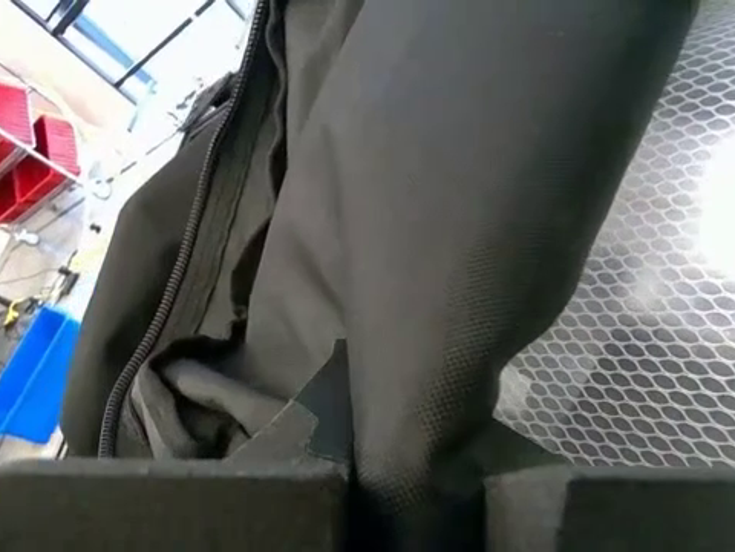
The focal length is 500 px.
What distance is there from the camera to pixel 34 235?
11.766ft

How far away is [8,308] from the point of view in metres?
3.00

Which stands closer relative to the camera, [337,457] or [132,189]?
[337,457]

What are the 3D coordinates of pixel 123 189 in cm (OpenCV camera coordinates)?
(-162.5, -57.6, 315.9)

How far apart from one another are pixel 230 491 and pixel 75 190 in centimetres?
407.2

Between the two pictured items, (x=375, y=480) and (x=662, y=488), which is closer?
(x=662, y=488)

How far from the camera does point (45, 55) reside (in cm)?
309.2

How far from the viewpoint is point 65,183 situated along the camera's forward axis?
330.4 centimetres

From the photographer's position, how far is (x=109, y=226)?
301.3 cm

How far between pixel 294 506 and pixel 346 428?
0.03m

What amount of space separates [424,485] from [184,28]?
12.027ft

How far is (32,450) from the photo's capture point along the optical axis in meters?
2.19

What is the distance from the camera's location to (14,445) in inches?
90.83

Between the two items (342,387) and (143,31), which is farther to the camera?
(143,31)

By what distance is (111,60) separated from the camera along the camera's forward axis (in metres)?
3.32

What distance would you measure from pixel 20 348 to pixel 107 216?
1105 millimetres

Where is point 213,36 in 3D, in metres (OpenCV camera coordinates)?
(-1.007, -1.563, 3.154)
